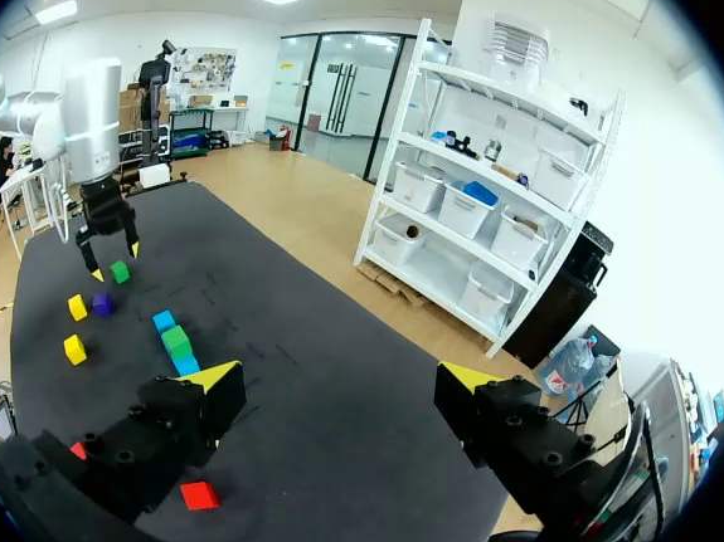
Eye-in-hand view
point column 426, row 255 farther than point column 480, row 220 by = 0.59 m
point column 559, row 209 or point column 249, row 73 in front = Point column 559, row 209
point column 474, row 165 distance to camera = 1.21 m
